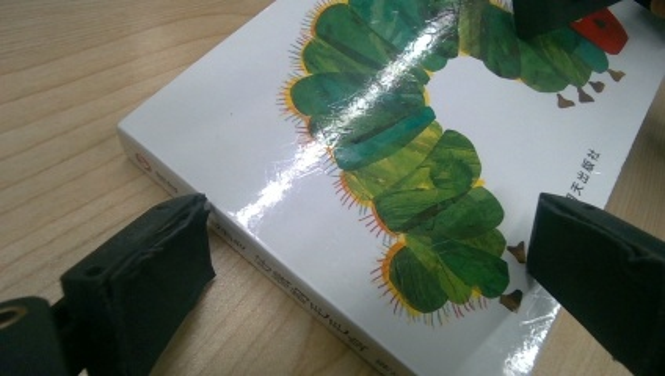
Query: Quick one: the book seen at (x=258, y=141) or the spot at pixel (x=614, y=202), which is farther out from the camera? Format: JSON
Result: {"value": "spot at pixel (x=614, y=202)"}
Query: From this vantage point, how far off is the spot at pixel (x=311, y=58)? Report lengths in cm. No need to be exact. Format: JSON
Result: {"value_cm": 10}
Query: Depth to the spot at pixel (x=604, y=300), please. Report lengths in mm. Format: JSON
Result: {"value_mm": 68}
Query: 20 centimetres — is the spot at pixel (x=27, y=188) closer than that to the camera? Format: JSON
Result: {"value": true}
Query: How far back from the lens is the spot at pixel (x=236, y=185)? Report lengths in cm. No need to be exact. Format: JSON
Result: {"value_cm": 8}
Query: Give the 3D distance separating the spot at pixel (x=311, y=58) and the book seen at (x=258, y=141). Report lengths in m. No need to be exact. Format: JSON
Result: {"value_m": 0.03}
